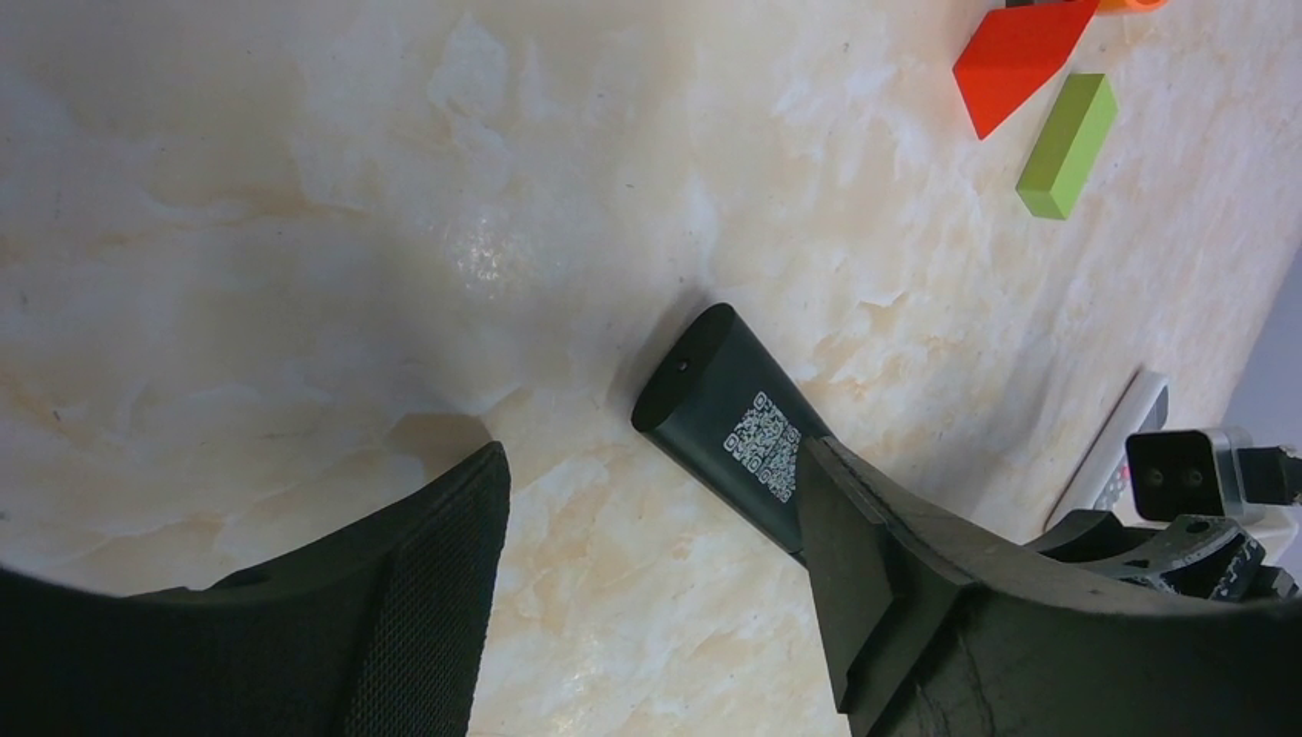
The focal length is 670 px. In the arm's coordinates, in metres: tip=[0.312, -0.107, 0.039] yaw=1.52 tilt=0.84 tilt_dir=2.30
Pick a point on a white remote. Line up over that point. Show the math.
White remote: pixel (1100, 482)
Going straight down, the gripper lands at: (600, 420)
Error right in the picture ~ 0.353 m
Error up in the picture ~ -0.128 m
Picture right, in the arm's axes = (cos(yaw), sin(yaw)) = (cos(1.52), sin(1.52)) = (0.051, 0.999)
Picture up, in the arm's axes = (-sin(yaw), cos(yaw)) = (-0.999, 0.051)
Move = error right * picture right + error up * picture up = 0.353 * (0.051, 0.999) + (-0.128) * (-0.999, 0.051) = (0.146, 0.346) m
Target = tip + move = (0.312, -0.107) + (0.146, 0.346) = (0.458, 0.239) m
Distance to move = sqrt(0.146**2 + 0.346**2) = 0.376 m
Lined up before moving (within 0.02 m)? 0.376 >= 0.02, so no
